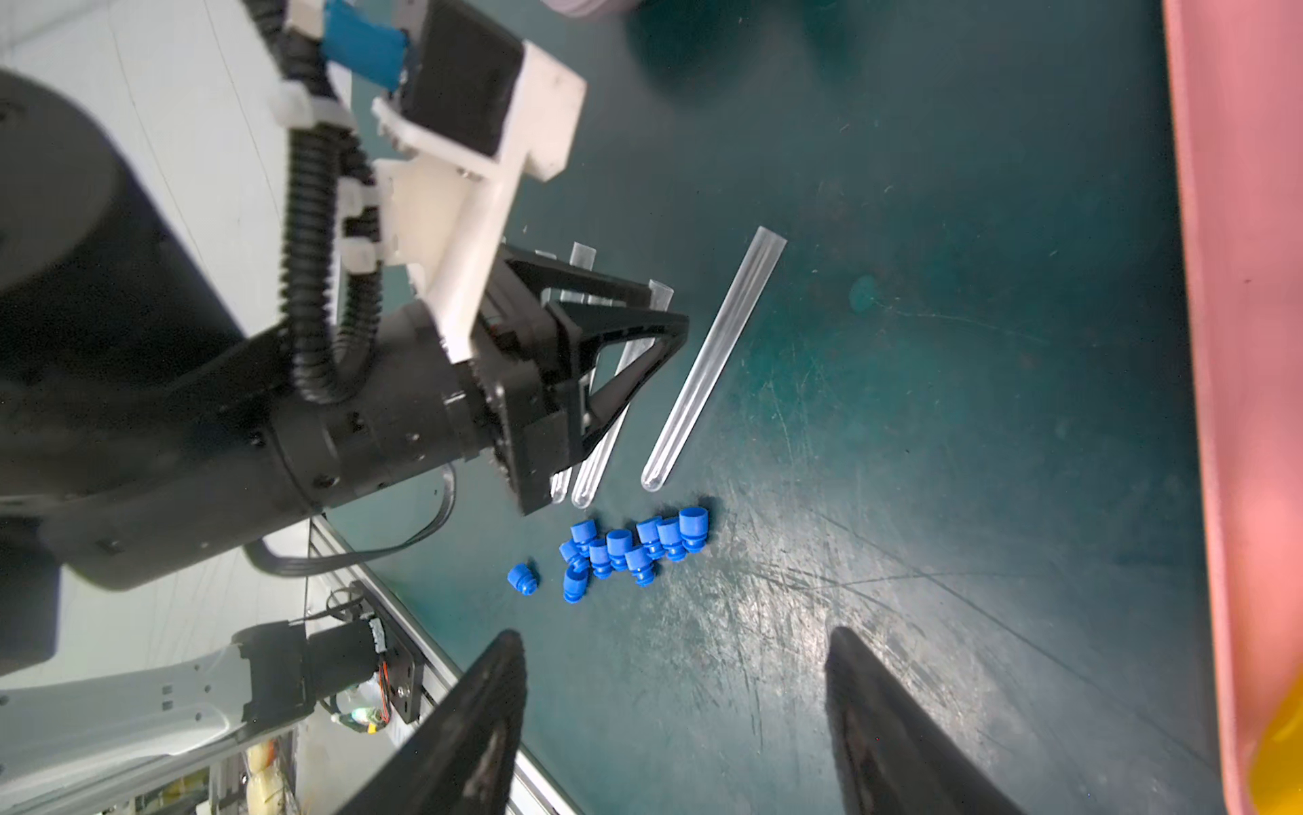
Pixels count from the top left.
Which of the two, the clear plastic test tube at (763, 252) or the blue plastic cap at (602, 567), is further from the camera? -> The blue plastic cap is the more distant one.
